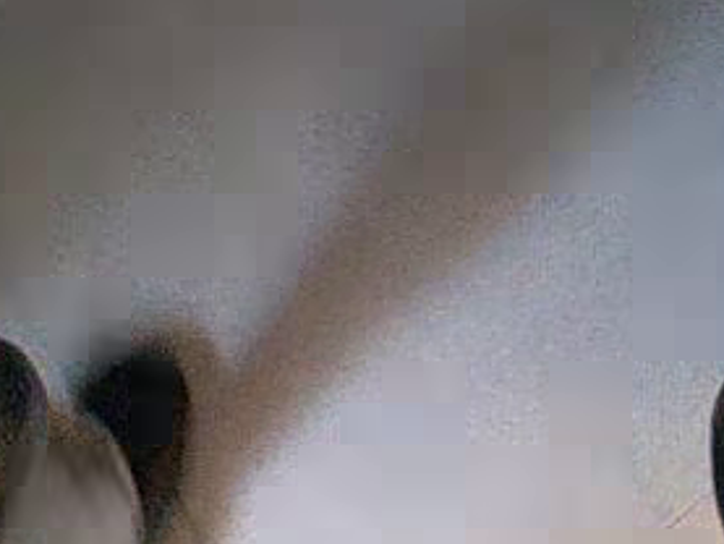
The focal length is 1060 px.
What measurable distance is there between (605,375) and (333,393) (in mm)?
168

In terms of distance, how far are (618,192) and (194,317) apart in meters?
0.266

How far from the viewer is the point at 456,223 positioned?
0.642 m

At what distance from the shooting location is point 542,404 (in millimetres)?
655

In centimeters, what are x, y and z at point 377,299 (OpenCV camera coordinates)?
(0.9, 1.7, 63.7)

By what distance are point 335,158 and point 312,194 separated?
2.5 cm

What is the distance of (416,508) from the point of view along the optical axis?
64.6 cm

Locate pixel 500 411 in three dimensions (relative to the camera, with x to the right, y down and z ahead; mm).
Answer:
(84, 86, 651)

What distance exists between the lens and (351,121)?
625 mm

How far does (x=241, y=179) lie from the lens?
2.039 ft

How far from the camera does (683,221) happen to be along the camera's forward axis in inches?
26.03

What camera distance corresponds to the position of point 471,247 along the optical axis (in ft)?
2.111

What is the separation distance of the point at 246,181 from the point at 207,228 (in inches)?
1.42

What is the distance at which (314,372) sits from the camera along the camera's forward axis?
2.076 feet

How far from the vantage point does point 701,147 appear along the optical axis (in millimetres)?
660

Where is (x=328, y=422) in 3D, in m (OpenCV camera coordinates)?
(-0.021, 0.091, 0.635)

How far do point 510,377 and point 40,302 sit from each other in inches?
11.22
